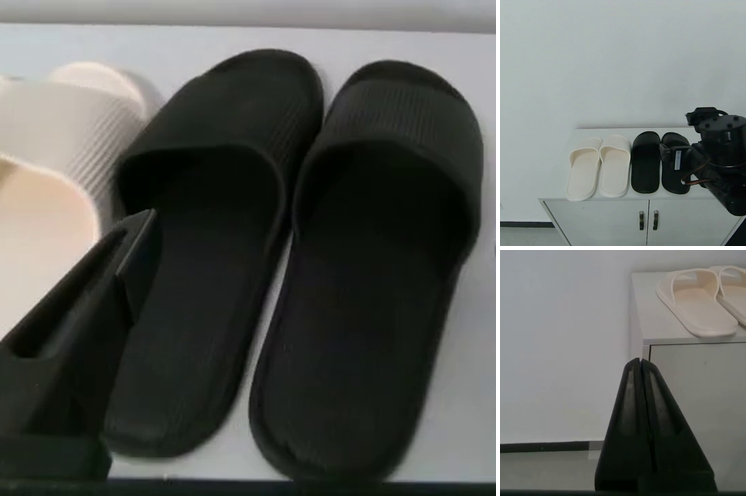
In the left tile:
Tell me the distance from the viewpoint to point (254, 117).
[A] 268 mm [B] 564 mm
[A] 268 mm

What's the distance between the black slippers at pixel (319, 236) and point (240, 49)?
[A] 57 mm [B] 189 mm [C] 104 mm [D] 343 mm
[B] 189 mm

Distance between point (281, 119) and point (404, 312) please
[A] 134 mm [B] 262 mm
[A] 134 mm

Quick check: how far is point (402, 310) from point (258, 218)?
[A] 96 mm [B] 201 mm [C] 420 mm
[A] 96 mm

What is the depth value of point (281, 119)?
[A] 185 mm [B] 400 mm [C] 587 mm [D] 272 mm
[D] 272 mm

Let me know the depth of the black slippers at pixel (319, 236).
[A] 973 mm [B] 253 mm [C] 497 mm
[B] 253 mm

